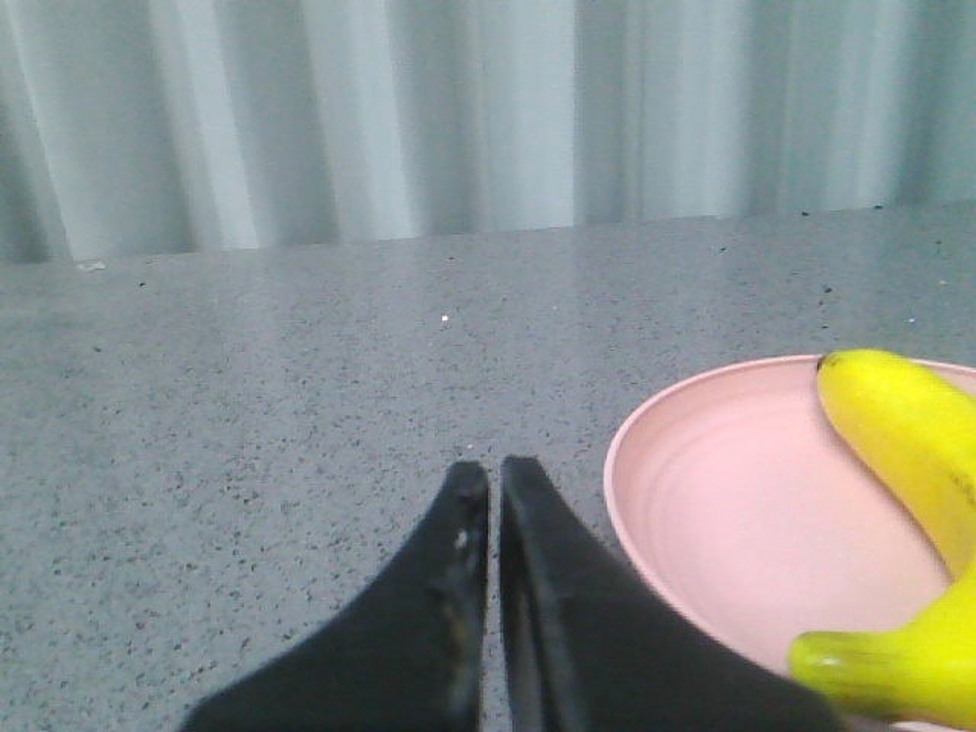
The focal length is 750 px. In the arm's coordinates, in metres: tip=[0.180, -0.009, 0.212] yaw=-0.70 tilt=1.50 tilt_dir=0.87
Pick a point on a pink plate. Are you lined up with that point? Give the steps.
Pink plate: pixel (754, 522)
Spot straight below the gripper: below the picture
Offset right in the picture: about 0.103 m
Offset up in the picture: about 0.139 m
Picture right, in the arm's axes = (cos(yaw), sin(yaw)) = (cos(-0.70), sin(-0.70)) = (0.765, -0.644)
Picture up, in the arm's axes = (-sin(yaw), cos(yaw)) = (0.644, 0.765)
Move = offset right * picture right + offset up * picture up = 0.103 * (0.765, -0.644) + 0.139 * (0.644, 0.765) = (0.168, 0.040) m
New position = tip + move = (0.180, -0.009) + (0.168, 0.040) = (0.348, 0.031) m
Distance to move = sqrt(0.168^2 + 0.040^2) = 0.173 m
Lined up (within 0.02 m)? 0.173 >= 0.02, so no
